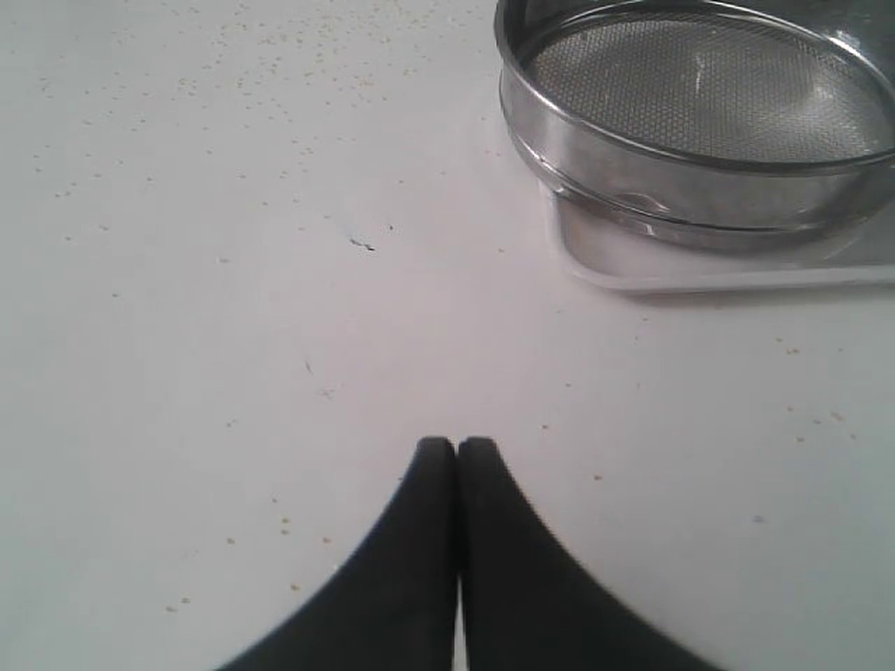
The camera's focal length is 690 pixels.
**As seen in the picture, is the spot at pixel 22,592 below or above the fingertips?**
In the picture, the spot at pixel 22,592 is below the fingertips.

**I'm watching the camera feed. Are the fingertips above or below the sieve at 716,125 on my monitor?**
The fingertips appear below the sieve at 716,125 in the picture.

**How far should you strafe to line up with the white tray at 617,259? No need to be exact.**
From here, 7 cm to the right.

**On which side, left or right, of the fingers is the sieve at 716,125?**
I'm going with right.

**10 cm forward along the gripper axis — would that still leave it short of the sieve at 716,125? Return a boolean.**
True

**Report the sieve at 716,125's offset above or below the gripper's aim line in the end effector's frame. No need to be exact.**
4 cm up in the wrist view.

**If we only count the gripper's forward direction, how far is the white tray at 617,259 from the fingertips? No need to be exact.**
Something like 19 cm.

